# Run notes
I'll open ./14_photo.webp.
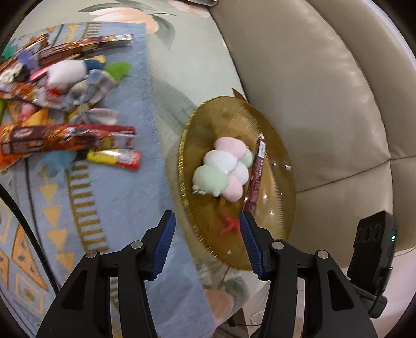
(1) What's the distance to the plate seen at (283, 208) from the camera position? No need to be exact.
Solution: Roughly 0.31 m
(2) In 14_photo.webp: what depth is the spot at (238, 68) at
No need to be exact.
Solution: Roughly 0.37 m
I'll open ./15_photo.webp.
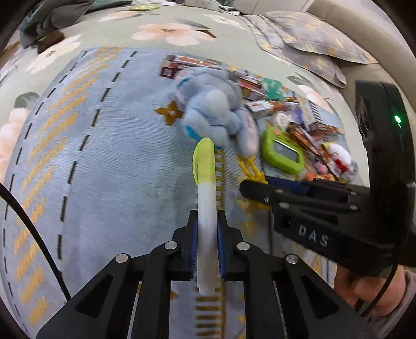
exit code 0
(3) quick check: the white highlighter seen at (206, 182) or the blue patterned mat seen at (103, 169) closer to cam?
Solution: The white highlighter
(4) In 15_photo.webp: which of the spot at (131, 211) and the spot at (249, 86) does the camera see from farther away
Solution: The spot at (249, 86)
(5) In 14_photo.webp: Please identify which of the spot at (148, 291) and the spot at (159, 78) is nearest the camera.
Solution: The spot at (148, 291)
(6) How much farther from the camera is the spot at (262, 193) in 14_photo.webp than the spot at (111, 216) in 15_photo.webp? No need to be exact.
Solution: 0.20 m
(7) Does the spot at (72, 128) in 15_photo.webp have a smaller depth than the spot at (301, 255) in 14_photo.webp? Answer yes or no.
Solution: No
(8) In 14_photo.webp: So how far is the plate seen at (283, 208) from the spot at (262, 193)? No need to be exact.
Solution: Roughly 0.06 m
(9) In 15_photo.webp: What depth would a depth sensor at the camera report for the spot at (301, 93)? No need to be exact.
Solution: Roughly 0.32 m
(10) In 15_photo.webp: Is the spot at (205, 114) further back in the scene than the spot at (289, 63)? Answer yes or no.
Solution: No
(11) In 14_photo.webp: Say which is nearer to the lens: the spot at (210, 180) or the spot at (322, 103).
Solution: The spot at (210, 180)
